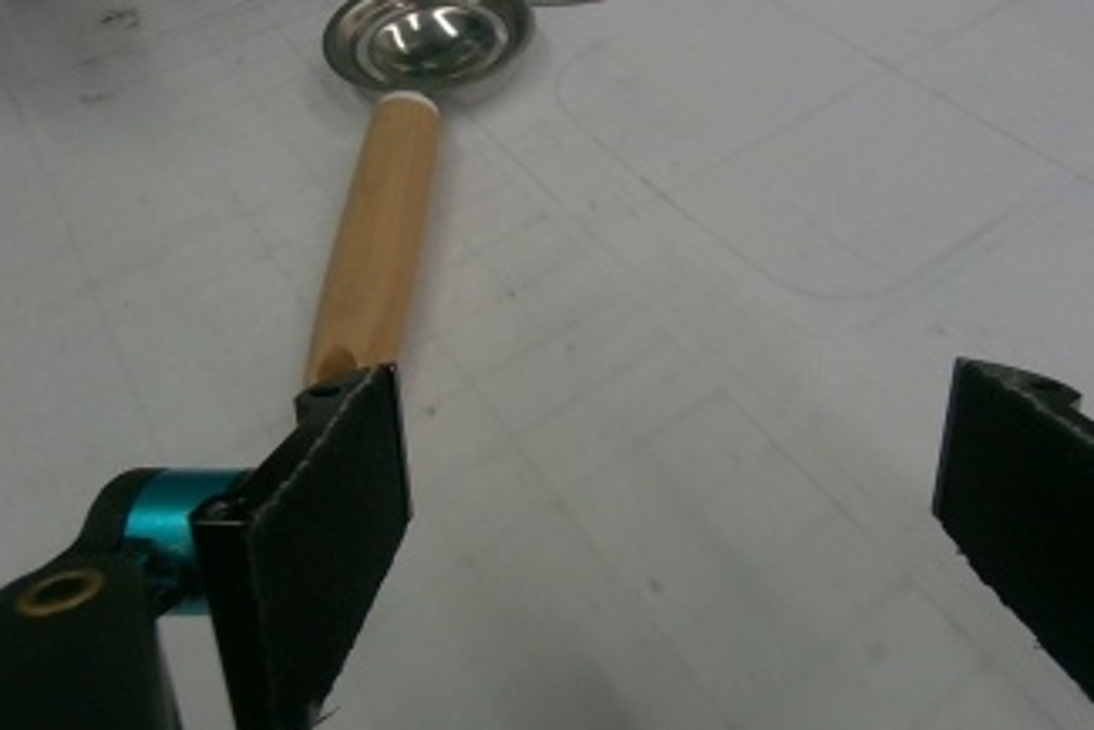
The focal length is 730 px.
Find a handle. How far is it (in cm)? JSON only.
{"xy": [378, 227], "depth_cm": 19.5}
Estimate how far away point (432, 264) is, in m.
0.209
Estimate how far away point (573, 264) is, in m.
0.206
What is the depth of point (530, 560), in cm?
15.7
